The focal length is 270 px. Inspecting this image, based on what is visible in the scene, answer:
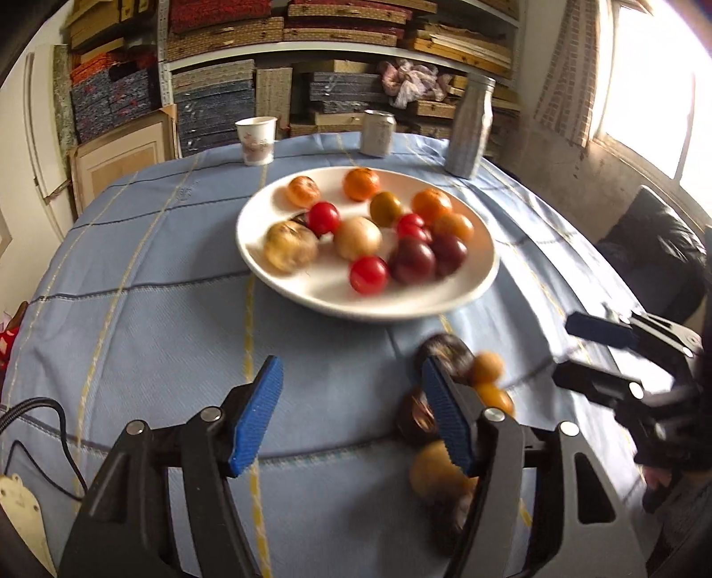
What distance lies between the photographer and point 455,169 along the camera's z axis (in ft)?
1.492

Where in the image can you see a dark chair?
[654,253]

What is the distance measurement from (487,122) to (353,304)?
1.429ft

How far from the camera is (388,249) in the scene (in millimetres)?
267

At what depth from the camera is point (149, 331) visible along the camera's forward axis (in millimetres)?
186

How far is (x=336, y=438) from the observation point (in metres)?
0.150

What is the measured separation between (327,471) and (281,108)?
139.8 cm

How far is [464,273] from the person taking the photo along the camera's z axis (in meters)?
0.238

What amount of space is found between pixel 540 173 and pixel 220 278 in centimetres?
173.9

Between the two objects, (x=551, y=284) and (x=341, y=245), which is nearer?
(x=341, y=245)

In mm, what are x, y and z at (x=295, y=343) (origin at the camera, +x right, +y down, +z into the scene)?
(-41, 37, 195)

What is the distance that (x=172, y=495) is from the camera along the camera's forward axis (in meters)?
0.105

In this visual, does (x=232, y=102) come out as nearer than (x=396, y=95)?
Yes

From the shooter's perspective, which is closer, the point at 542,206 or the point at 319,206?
the point at 319,206

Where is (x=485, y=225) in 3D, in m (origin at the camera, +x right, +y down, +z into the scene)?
(0.145, -0.074, 0.267)

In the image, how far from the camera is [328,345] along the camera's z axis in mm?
196

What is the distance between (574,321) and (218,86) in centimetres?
142.3

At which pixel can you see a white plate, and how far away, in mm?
(481, 284), 198 mm

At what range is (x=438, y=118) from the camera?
1.151m
